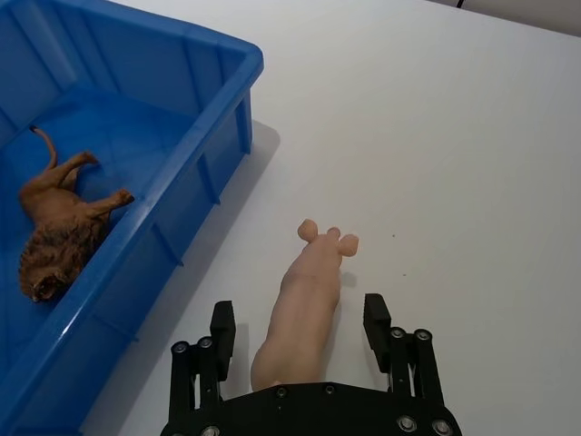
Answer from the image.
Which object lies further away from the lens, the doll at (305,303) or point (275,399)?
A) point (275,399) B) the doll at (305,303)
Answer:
B
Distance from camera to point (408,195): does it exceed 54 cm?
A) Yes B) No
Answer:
B
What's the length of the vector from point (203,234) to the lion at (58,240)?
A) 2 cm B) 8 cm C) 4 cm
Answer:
B
